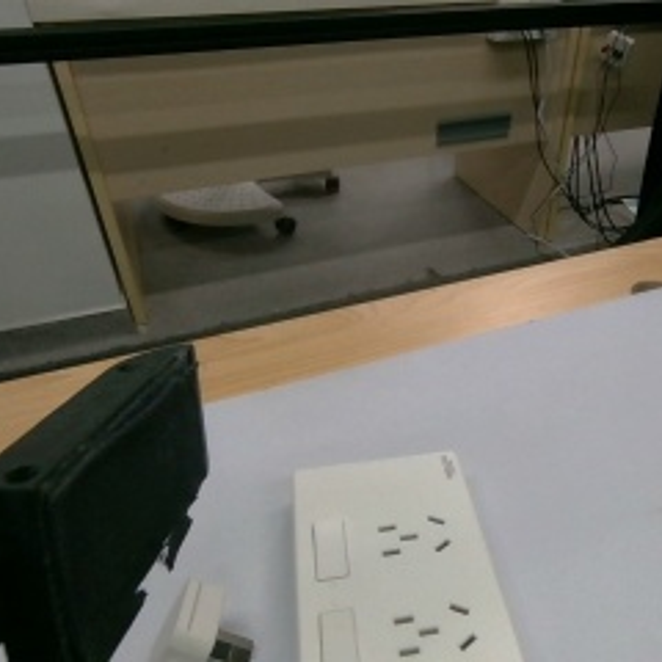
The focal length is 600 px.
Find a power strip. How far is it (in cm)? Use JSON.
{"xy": [398, 566], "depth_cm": 26.1}
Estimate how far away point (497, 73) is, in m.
1.466
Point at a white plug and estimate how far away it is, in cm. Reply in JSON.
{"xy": [197, 624], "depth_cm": 22.6}
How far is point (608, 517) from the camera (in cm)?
31.5
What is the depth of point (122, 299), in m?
1.406
